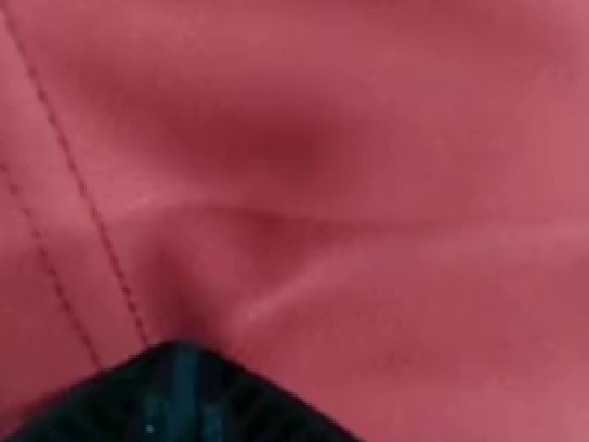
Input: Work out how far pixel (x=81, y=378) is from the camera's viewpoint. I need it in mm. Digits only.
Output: 126
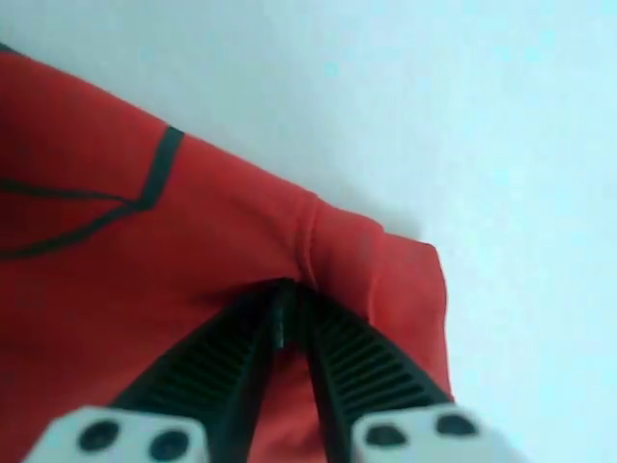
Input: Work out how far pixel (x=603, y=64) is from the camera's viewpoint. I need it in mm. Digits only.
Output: 121
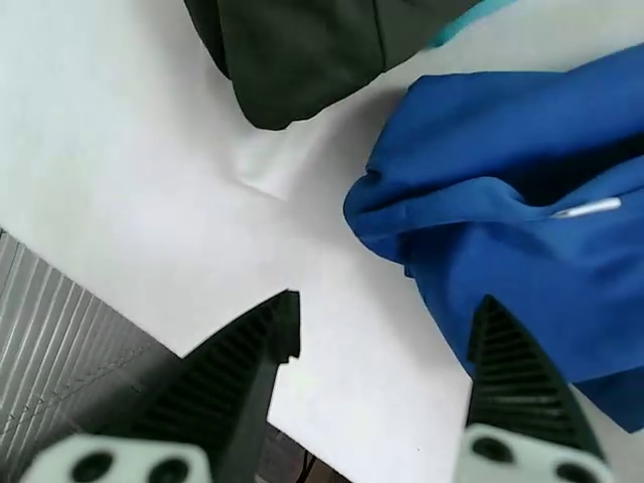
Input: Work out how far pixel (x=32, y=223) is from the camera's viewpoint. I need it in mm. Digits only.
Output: 258
